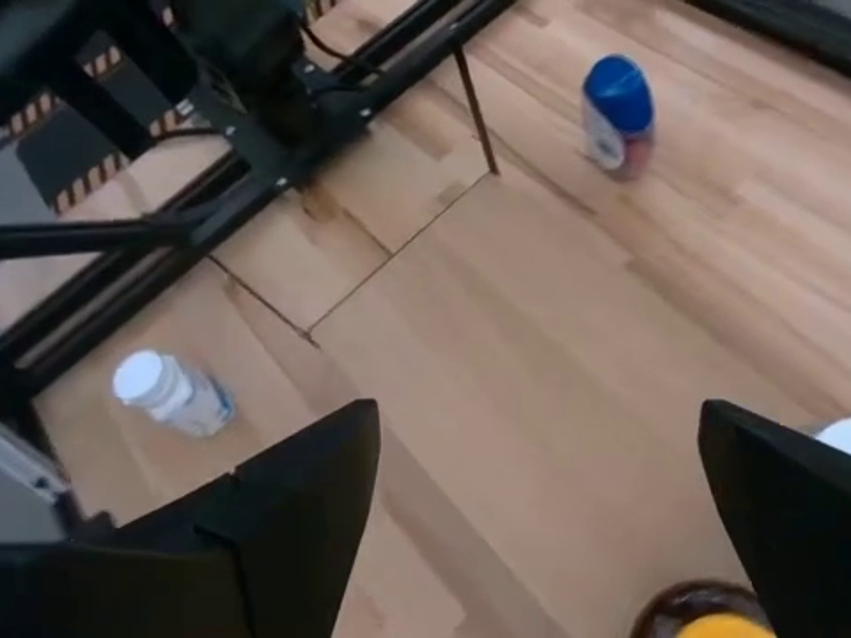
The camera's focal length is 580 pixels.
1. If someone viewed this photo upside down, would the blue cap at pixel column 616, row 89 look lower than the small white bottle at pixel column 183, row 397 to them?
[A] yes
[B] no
A
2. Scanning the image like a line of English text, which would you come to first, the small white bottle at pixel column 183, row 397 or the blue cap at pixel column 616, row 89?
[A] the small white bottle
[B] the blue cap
A
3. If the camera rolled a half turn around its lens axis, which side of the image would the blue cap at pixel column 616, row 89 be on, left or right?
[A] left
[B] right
A
